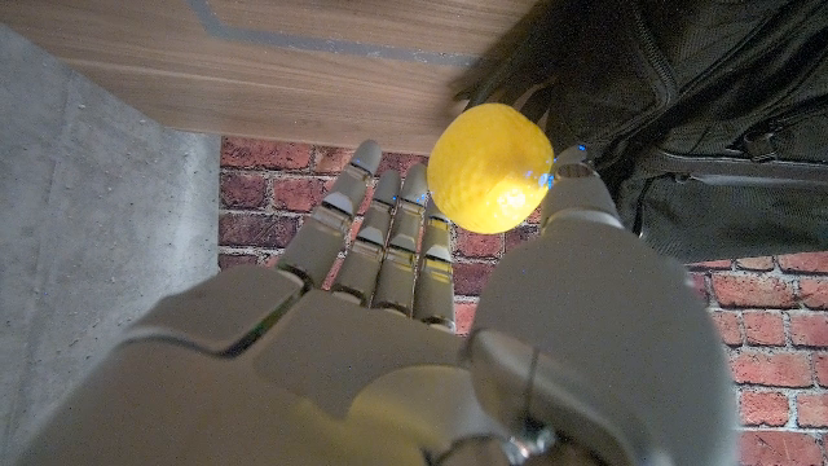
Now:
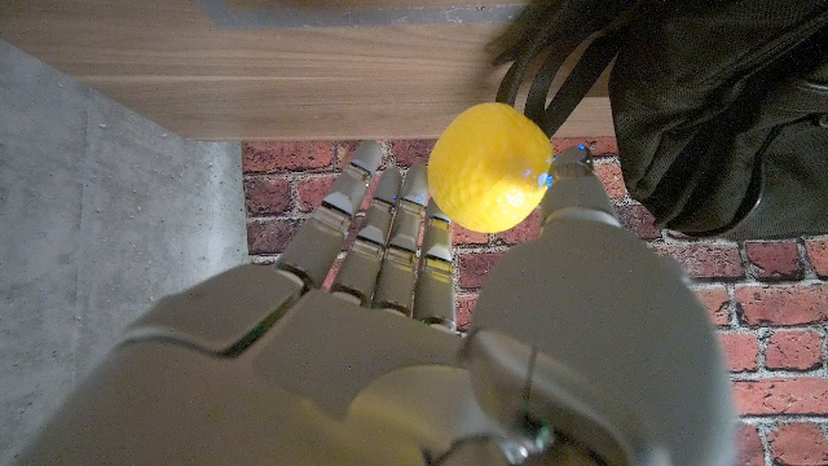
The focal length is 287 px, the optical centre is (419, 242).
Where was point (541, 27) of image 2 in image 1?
[489, 77]
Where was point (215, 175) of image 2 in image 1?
[190, 164]
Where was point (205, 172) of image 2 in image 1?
[180, 161]
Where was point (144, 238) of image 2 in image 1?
[111, 219]
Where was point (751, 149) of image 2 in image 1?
[632, 195]
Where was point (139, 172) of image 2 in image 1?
[113, 155]
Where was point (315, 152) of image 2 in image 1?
[293, 153]
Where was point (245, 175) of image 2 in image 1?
[222, 168]
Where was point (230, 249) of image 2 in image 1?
[199, 238]
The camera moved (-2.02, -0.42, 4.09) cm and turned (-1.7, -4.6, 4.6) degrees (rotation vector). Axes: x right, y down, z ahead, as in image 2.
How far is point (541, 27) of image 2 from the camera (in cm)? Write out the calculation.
In image 1: (489, 77)
Lens distortion: small, but non-square pixels can throw off triangulation
Estimated depth ≈ 23.8 cm
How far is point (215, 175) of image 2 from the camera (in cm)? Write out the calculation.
In image 1: (190, 164)
Lens distortion: small
With the camera's turn undone = (190, 164) rotated by (1.7, 4.6, -4.6) degrees = (219, 176)
Parallax in x = 219 - 215 = 4 px, too small to triangulate
Estimated depth ≈ 55.7 cm
